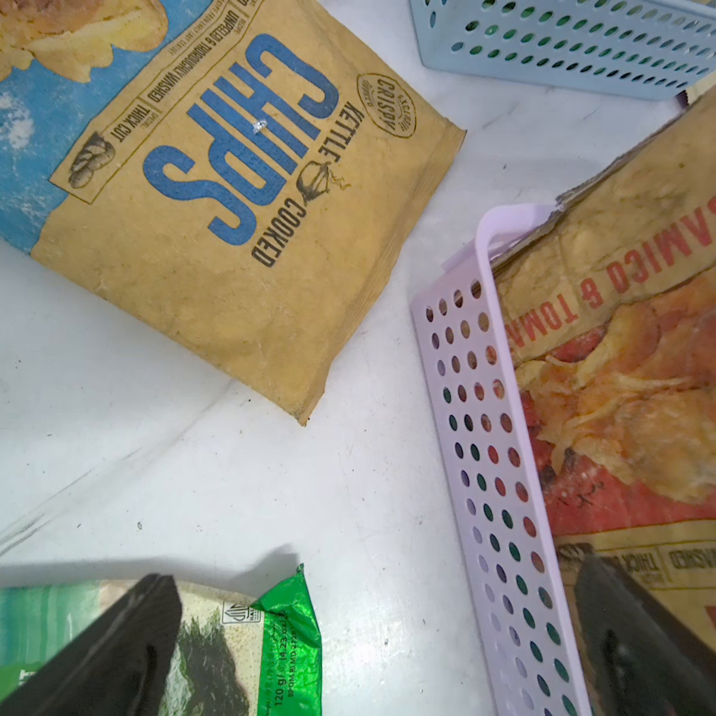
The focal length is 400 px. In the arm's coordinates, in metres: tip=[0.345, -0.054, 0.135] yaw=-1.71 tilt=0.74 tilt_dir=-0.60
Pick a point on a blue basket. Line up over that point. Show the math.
Blue basket: pixel (635, 48)
Going straight down, the gripper lands at: (266, 507)
Offset right in the picture ≈ 0.239 m
Offset up in the picture ≈ 0.287 m
Picture right, in the arm's axes = (cos(yaw), sin(yaw)) = (cos(-1.71), sin(-1.71)) = (-0.139, -0.990)
Picture up, in the arm's axes = (-sin(yaw), cos(yaw)) = (0.990, -0.139)
Move = offset right · picture right + offset up · picture up = 0.239 · (-0.139, -0.990) + 0.287 · (0.990, -0.139) = (0.251, -0.277) m
Target = tip + move = (0.345, -0.054) + (0.251, -0.277) = (0.596, -0.331) m
Distance to move = √(0.251² + (-0.277)²) = 0.374 m
Lined up before the move (within 0.02 m)? 0.374 ≥ 0.02, so no
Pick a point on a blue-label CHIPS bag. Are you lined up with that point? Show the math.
Blue-label CHIPS bag: pixel (201, 153)
Going straight down, the gripper lands at: (266, 507)
Offset right in the picture ≈ -0.040 m
Offset up in the picture ≈ 0.158 m
Picture right, in the arm's axes = (cos(yaw), sin(yaw)) = (cos(-1.71), sin(-1.71)) = (-0.139, -0.990)
Picture up, in the arm's axes = (-sin(yaw), cos(yaw)) = (0.990, -0.139)
Move = offset right · picture right + offset up · picture up = -0.040 · (-0.139, -0.990) + 0.158 · (0.990, -0.139) = (0.162, 0.018) m
Target = tip + move = (0.345, -0.054) + (0.162, 0.018) = (0.507, -0.036) m
Distance to move = √(0.162² + 0.018²) = 0.163 m
Lined up (within 0.02 m)? 0.163 ≥ 0.02, so no
